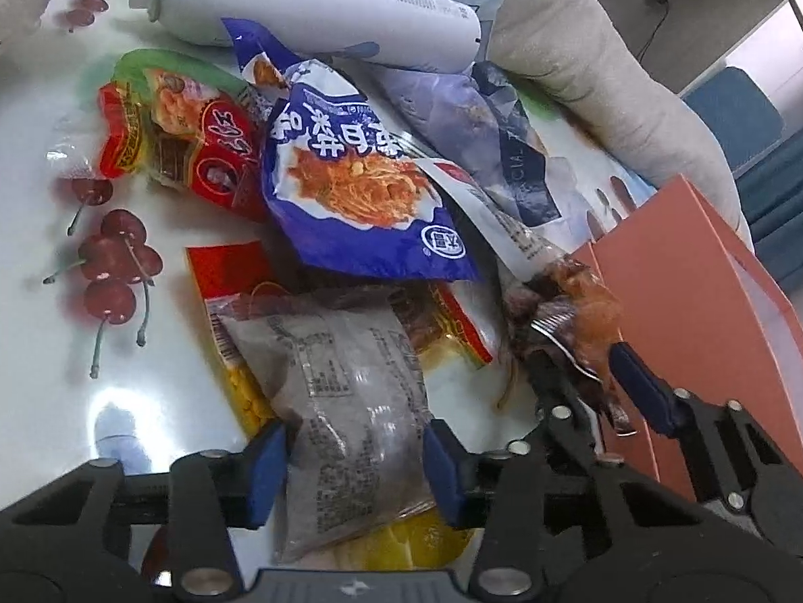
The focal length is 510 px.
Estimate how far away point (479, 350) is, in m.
0.252
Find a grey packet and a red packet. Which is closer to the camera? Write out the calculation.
Grey packet: at (344, 403), depth: about 15.8 cm
Red packet: at (182, 138), depth: about 19.0 cm
Compare the depths: 15.8 < 19.0
Closer to the camera: grey packet
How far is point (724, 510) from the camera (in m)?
0.136
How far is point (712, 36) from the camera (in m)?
1.316
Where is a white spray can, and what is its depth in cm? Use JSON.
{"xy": [318, 5], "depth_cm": 25.0}
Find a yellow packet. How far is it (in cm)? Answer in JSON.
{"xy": [237, 363], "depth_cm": 17.2}
